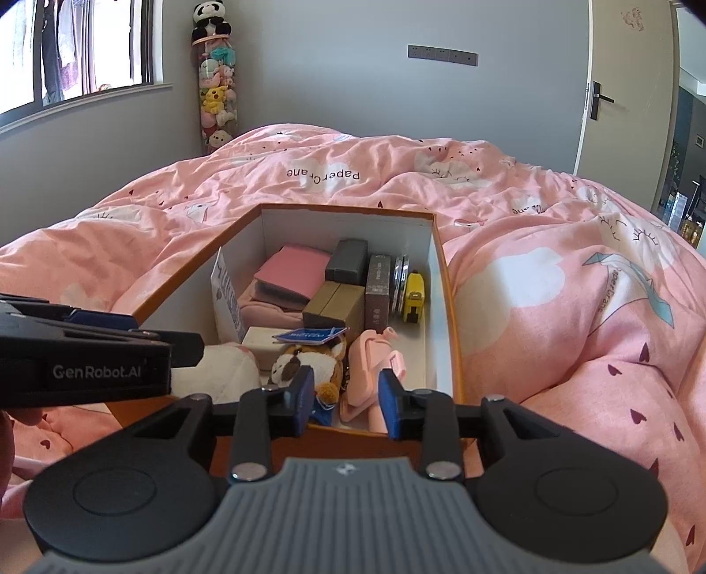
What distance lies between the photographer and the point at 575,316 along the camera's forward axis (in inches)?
8.05

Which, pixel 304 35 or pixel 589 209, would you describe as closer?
pixel 589 209

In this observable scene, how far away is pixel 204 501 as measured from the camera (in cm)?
4.5

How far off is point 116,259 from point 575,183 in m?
1.239

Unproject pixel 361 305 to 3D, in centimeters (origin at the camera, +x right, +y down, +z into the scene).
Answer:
(1.4, 0.8, 32.5)

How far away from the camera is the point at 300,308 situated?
332 millimetres

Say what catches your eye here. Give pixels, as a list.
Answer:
- pink clip [371,367]

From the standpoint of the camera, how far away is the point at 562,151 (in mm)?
1638

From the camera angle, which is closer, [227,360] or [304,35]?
[227,360]

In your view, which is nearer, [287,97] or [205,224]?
[205,224]

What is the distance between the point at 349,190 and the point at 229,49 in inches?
76.40

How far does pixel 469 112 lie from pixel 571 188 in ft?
3.876

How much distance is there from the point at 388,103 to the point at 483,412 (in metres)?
2.143

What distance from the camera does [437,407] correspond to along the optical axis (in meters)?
0.085

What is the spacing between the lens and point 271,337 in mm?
305

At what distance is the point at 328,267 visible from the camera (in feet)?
1.102

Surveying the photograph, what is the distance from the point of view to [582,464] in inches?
1.95

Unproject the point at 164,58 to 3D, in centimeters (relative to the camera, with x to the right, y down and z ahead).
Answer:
(-113.7, -148.4, 141.3)
